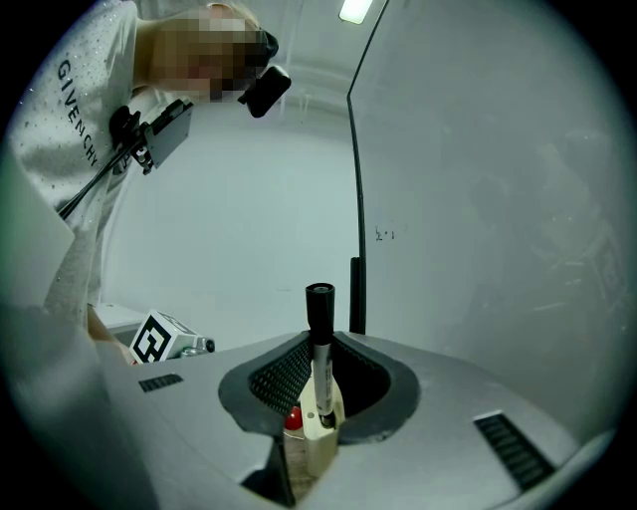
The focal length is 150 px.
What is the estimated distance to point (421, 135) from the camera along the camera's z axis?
12.8 cm

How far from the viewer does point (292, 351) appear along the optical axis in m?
0.081

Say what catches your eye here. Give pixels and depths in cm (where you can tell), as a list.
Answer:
- whiteboard marker (321, 359): 10.0 cm
- cream tray (311, 447)

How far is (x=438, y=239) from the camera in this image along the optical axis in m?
0.121

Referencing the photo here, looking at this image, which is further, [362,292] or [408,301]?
[362,292]

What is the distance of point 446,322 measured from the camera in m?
0.102

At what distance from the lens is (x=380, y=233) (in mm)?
222

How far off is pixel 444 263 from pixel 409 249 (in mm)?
50

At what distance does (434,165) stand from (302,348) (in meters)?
0.204

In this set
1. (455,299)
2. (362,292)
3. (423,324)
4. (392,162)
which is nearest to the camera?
(455,299)

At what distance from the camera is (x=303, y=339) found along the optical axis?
95 mm

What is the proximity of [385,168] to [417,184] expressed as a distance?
0.083 m

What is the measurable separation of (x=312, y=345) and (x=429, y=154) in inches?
8.49

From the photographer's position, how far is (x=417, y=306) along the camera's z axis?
0.458 feet

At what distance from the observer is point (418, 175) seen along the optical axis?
14.3cm

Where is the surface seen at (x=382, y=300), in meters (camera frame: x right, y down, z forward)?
(0.091, 0.066, 0.204)

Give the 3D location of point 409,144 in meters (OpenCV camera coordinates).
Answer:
(0.116, -0.142, 0.151)

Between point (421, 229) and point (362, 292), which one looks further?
point (362, 292)
